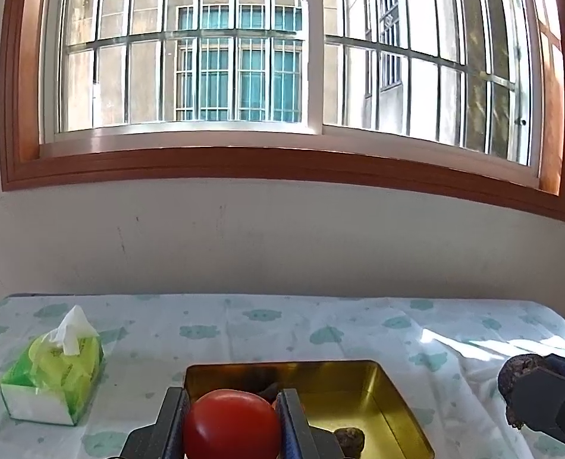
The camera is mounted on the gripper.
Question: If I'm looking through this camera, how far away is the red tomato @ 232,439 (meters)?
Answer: 0.088 m

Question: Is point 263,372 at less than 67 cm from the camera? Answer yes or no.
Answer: Yes

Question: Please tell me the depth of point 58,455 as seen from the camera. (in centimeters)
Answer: 26.6 cm

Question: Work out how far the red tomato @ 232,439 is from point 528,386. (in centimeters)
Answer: 10.1 cm

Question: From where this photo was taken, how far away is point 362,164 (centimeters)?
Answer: 78.0 cm

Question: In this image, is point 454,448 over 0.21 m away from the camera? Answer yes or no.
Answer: Yes

